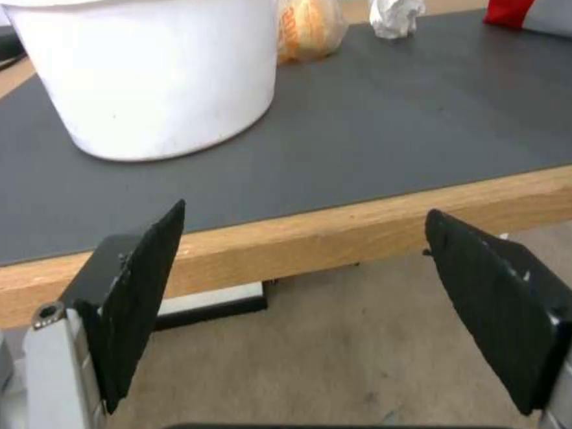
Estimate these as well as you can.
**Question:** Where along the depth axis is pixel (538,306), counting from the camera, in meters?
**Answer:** The z-distance from the camera to pixel (538,306) is 0.079 m.

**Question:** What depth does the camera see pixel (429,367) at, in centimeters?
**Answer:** In camera coordinates, pixel (429,367) has a depth of 105.1 cm.

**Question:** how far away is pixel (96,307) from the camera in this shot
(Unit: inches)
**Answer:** The depth of pixel (96,307) is 2.9 in.

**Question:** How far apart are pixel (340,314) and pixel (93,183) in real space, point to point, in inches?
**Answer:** The 3D distance between pixel (340,314) and pixel (93,183) comes to 43.1 in.

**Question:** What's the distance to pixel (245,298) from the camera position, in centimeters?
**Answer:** Relative to the camera, pixel (245,298) sits at a depth of 121.4 cm.

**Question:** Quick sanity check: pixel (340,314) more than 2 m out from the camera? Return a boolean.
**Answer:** False

